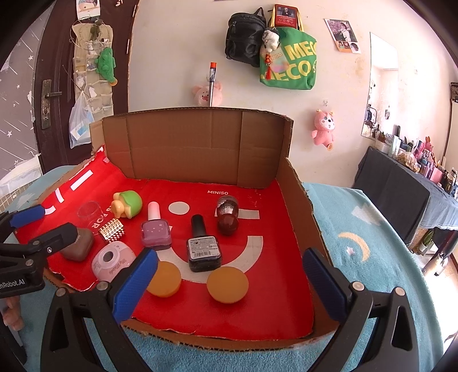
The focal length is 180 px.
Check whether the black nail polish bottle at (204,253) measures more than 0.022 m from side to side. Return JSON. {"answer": true}
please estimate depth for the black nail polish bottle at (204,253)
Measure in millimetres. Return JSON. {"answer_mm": 165}
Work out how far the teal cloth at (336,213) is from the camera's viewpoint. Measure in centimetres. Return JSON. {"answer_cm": 27.8}
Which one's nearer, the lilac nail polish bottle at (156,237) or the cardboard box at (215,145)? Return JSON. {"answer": "lilac nail polish bottle"}
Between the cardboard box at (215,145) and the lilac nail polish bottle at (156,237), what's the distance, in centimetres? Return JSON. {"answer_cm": 17.5}
